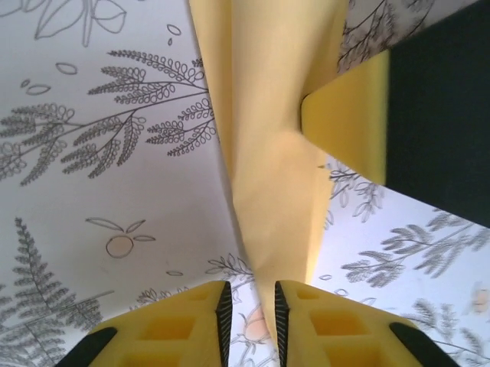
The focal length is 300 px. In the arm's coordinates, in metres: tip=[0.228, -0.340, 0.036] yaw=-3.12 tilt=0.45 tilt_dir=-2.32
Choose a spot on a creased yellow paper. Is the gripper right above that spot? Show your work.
Creased yellow paper: pixel (269, 51)
Where the gripper would land: (234, 266)
Offset right in the image: about 0.011 m
Offset up in the image: about 0.077 m
Image right, in the arm's axes = (cos(yaw), sin(yaw)) = (cos(-3.12), sin(-3.12)) = (-1.000, -0.022)
Image up, in the arm's axes = (-sin(yaw), cos(yaw)) = (0.022, -1.000)
Move = offset right * image right + offset up * image up = 0.011 * (-1.000, -0.022) + 0.077 * (0.022, -1.000) = (-0.009, -0.077) m
Target = tip + move = (0.228, -0.340) + (-0.009, -0.077) = (0.219, -0.417) m
Distance to move = sqrt((-0.009)^2 + (-0.077)^2) = 0.078 m
Lined up (within 0.02 m)? 0.078 >= 0.02, so no
